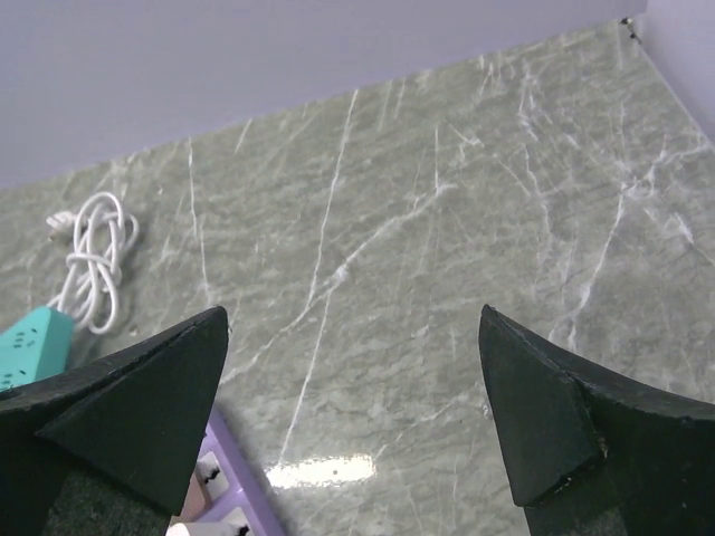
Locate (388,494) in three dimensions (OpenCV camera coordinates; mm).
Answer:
(17, 174, 332)

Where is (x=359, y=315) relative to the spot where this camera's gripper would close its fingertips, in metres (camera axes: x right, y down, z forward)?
(-0.001, 0.028, 0.264)

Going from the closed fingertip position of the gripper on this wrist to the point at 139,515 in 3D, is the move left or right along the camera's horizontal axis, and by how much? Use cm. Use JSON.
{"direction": "left", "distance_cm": 4.4}

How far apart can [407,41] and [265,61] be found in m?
0.175

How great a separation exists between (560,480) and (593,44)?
0.575m

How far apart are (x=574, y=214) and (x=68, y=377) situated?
0.418 metres

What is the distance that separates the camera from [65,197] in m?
0.613

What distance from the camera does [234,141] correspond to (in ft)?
1.913

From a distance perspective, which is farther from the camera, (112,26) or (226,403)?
(112,26)

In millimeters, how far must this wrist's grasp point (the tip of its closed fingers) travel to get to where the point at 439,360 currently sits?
243

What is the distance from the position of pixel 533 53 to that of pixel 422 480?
1.620 feet

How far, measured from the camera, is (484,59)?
0.546 m

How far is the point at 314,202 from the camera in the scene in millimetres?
495

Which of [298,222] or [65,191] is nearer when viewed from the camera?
[298,222]

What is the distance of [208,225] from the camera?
51.8cm

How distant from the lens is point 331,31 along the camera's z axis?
20.12 inches

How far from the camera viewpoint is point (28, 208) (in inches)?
24.43

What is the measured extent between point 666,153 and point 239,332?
1.478ft

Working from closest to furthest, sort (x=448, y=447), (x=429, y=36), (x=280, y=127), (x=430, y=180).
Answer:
(x=448, y=447)
(x=430, y=180)
(x=429, y=36)
(x=280, y=127)

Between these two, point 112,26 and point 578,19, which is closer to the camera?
point 112,26

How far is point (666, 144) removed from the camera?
0.425 m

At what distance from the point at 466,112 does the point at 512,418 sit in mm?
457

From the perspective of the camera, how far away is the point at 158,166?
595 mm

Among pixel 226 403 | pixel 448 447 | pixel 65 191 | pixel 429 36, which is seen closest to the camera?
pixel 448 447

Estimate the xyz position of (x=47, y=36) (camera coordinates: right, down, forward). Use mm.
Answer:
(-354, -255, 483)

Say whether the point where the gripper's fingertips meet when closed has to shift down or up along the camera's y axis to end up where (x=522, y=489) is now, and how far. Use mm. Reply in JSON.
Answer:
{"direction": "down", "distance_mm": 37}

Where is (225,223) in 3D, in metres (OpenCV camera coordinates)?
(-0.164, -0.049, 0.512)
